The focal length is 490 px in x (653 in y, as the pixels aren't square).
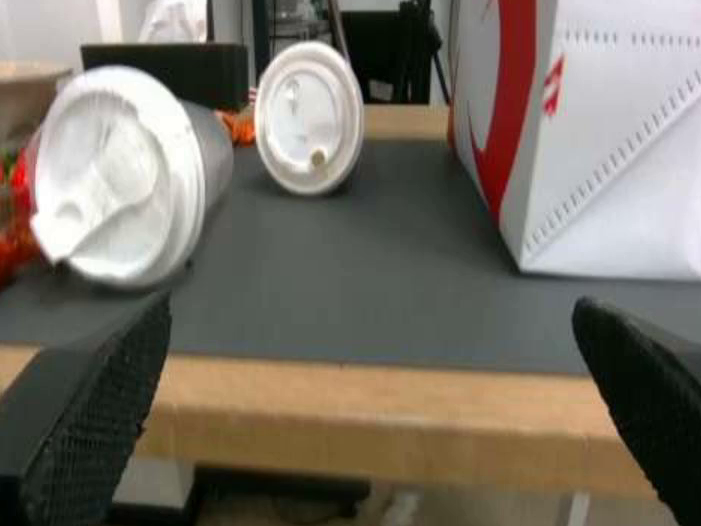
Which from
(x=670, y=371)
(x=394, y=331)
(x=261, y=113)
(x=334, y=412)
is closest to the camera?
(x=670, y=371)

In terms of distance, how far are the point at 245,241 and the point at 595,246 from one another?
21.6 centimetres

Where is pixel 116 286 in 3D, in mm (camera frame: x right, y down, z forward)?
(-134, 10, 270)

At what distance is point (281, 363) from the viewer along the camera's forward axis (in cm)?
21.7

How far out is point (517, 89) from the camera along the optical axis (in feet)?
0.933

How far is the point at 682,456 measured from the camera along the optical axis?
8.9cm

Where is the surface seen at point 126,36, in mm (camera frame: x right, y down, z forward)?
(-392, -297, 837)

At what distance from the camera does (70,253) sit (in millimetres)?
247

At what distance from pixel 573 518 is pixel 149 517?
915mm

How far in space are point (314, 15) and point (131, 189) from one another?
2.161 meters

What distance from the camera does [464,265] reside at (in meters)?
0.293

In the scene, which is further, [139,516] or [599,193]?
[139,516]

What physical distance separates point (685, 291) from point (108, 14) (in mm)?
845

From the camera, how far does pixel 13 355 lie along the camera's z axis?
0.224m

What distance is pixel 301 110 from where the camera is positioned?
1.273 ft

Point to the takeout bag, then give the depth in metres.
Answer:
(648, 125), 0.254 metres

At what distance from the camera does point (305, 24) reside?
6.184 feet

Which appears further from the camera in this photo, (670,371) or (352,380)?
(352,380)
